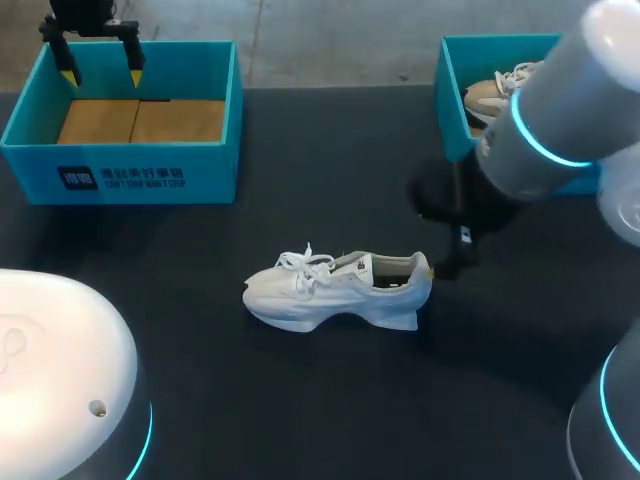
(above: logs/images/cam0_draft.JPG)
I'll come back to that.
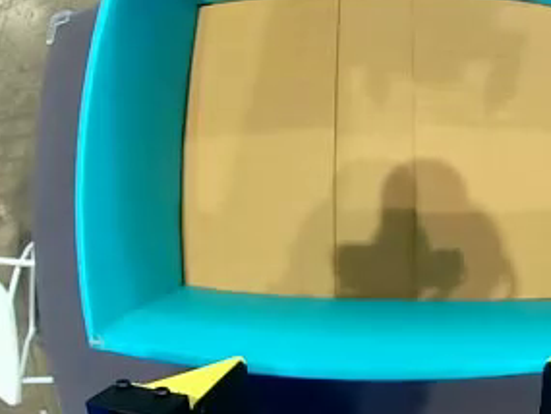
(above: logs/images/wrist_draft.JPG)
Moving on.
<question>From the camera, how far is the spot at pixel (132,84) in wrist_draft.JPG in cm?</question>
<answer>The spot at pixel (132,84) in wrist_draft.JPG sits about 29.8 centimetres away.</answer>
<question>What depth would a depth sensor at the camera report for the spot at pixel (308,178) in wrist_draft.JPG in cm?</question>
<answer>Around 34.5 centimetres.</answer>
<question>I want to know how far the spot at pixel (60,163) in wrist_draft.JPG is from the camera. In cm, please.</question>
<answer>That's 43.6 centimetres.</answer>
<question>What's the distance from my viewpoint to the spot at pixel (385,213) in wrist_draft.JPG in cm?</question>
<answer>That's 32.6 centimetres.</answer>
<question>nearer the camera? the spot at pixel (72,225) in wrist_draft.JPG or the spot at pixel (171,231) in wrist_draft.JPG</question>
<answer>It looks like the spot at pixel (171,231) in wrist_draft.JPG is nearer.</answer>
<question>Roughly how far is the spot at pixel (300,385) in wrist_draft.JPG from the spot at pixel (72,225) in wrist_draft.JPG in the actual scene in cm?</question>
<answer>The distance is about 30.1 centimetres.</answer>
